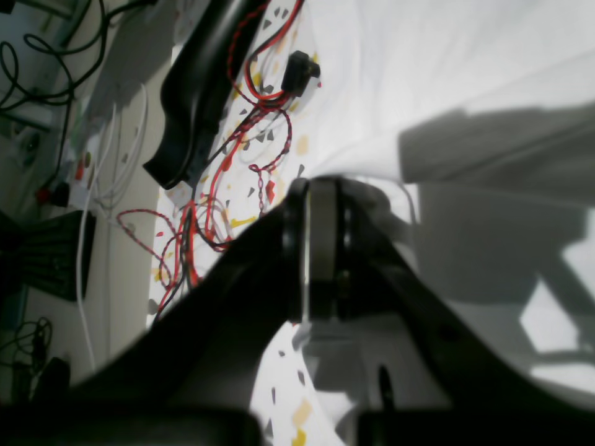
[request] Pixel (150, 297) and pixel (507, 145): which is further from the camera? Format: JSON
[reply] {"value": "pixel (150, 297)"}
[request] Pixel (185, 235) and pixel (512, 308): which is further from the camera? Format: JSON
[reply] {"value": "pixel (185, 235)"}
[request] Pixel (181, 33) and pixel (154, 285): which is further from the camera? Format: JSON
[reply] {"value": "pixel (181, 33)"}
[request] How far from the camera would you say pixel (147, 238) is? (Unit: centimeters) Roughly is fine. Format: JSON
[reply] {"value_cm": 38}
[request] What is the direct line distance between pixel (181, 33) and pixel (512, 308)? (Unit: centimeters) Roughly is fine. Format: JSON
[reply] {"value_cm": 44}
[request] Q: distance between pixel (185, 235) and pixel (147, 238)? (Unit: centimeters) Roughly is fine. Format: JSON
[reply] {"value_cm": 10}
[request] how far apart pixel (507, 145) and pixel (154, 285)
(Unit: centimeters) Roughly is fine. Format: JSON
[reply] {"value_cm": 33}
